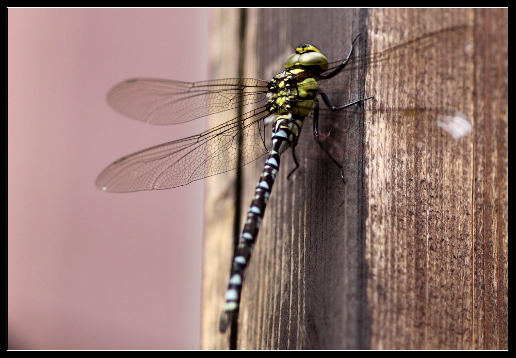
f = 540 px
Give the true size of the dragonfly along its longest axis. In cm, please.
9.3cm.
